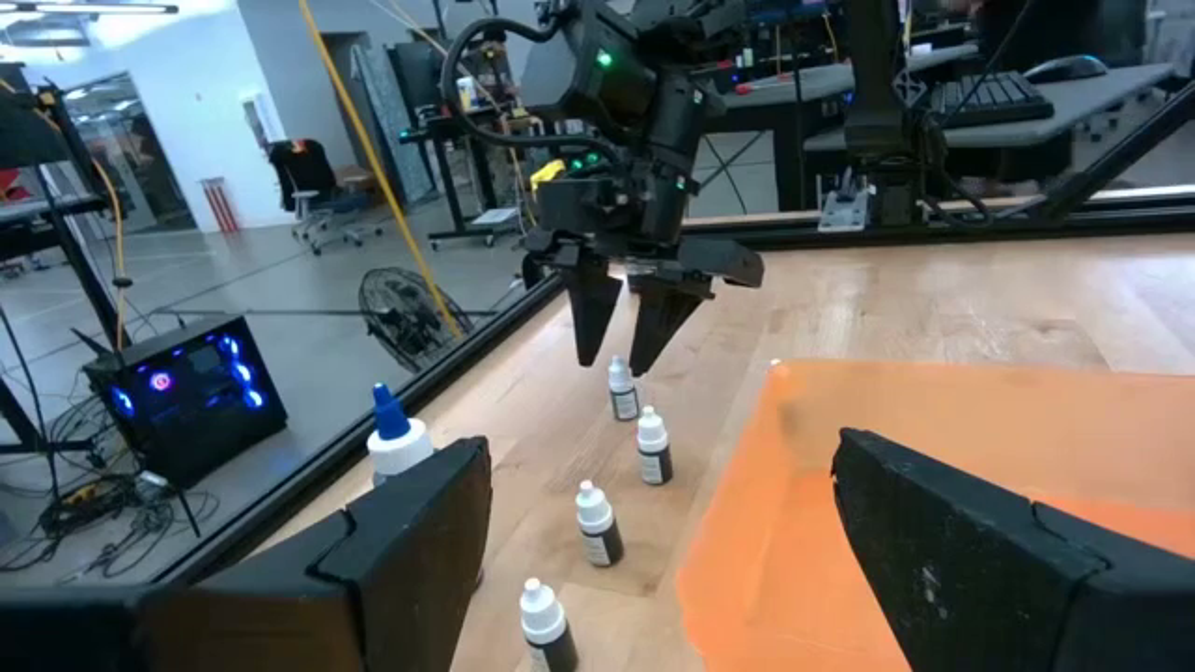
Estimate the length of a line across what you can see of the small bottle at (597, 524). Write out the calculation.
Actual size: about 4.6 cm
Opposite edges: (587, 480), (608, 565)
Size in pixels = sqrt((608 - 587)^2 + (565 - 480)^2) = 88 px
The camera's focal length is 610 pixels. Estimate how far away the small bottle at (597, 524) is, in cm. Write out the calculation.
Distance from the camera = focal length * actual size / size in pixels = 610 * 4.6 / 88 = 31.9 cm
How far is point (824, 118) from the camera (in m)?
1.057
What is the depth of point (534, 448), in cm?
42.3
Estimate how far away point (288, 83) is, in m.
5.162
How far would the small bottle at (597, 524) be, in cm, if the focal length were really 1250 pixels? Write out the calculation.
Distance from the camera = focal length * actual size / size in pixels = 1250 * 4.6 / 88 = 65.3 cm
